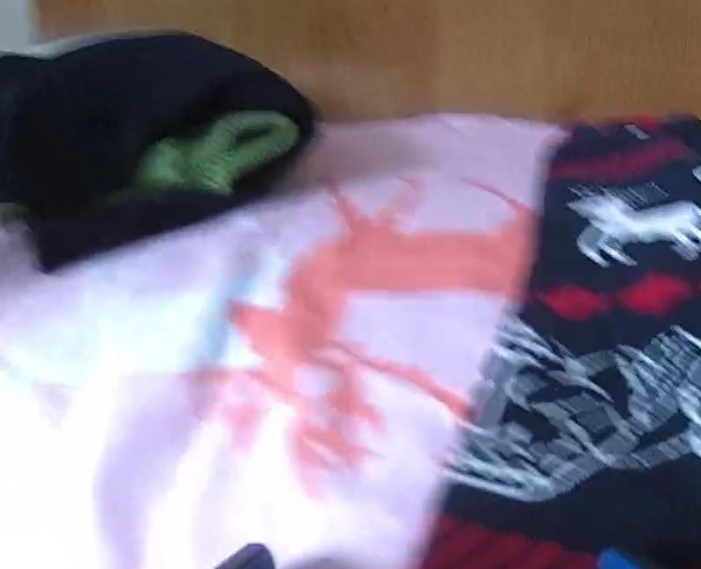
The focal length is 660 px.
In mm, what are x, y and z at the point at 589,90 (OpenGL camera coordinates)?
(169, 148, -441)

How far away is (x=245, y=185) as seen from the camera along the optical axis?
302 mm

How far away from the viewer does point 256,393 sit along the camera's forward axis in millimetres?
194

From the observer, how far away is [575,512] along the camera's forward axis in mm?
146

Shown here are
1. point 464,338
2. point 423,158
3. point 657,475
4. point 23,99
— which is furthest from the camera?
point 423,158

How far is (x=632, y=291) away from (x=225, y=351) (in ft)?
0.467

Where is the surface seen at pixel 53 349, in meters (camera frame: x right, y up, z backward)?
(-0.111, -0.020, -0.222)

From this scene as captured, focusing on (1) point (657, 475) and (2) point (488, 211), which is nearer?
(1) point (657, 475)

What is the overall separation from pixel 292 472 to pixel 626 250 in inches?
6.08

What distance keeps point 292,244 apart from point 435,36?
23.8cm

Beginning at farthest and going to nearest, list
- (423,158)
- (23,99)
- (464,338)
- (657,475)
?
1. (423,158)
2. (23,99)
3. (464,338)
4. (657,475)

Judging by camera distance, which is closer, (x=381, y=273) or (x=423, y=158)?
(x=381, y=273)

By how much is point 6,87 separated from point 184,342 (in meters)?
0.182

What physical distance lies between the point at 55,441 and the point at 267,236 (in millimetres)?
129

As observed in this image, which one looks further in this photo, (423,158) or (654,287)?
(423,158)

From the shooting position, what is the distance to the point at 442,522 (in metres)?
0.150

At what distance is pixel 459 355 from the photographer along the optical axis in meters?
0.202

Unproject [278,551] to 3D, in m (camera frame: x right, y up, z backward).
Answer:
(-0.019, -0.064, -0.147)

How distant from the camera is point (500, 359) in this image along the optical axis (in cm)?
19.7

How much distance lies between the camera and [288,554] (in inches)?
5.75

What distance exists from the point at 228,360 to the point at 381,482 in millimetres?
71

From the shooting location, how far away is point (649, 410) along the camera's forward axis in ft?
0.554

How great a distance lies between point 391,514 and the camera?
154mm
